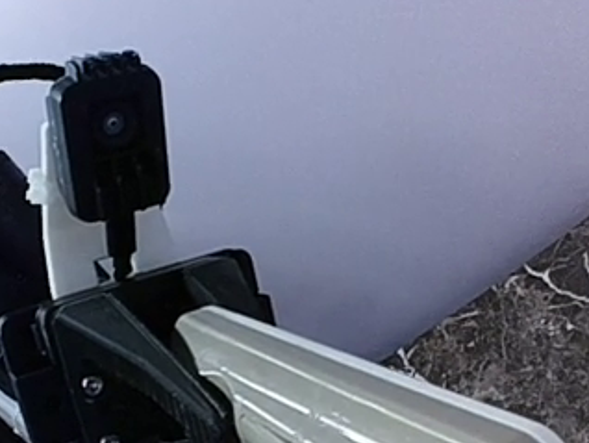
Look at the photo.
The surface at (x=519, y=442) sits 9 centimetres from the camera.
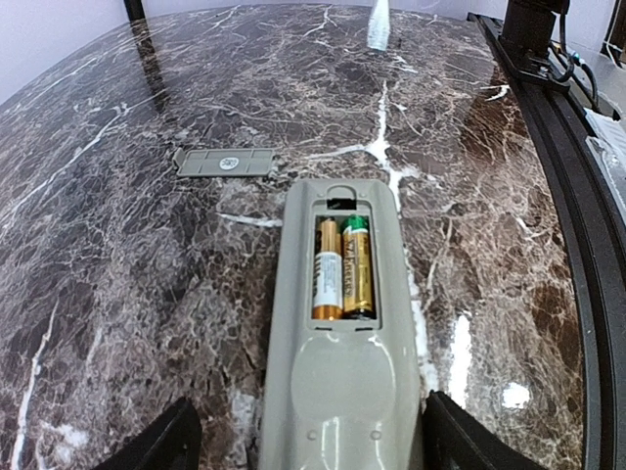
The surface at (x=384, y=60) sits 29 centimetres from the camera.
